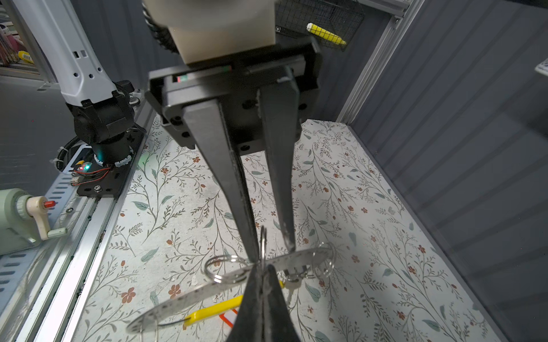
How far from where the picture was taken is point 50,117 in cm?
47.9

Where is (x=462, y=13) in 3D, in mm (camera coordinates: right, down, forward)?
(493, -355, 474)

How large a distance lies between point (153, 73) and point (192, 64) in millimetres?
23

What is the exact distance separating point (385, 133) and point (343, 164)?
8.06 inches

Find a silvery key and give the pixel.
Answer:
(292,284)

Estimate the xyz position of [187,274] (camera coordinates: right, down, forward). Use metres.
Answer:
(-0.128, 0.169, 0.322)

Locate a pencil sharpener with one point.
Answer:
[20,215]

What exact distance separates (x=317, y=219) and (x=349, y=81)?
1.812 feet

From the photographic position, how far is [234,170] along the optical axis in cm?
9.6

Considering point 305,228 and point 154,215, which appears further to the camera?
point 305,228

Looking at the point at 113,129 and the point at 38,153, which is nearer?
the point at 113,129

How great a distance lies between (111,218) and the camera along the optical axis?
355 mm

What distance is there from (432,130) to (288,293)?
1.832 feet

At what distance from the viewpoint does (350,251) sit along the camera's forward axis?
41.7cm

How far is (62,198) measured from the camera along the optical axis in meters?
0.356

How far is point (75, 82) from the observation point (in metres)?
0.303

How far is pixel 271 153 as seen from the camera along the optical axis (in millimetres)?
98

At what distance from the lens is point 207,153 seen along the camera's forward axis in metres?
0.097

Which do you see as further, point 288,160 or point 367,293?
point 367,293
